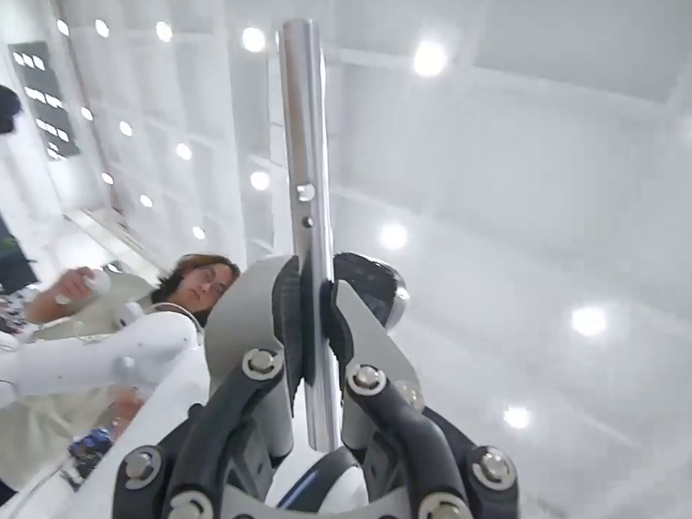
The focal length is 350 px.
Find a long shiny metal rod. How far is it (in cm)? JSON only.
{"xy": [301, 51], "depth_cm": 11.8}
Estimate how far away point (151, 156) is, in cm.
603.6
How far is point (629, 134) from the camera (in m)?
2.278
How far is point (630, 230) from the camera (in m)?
2.466
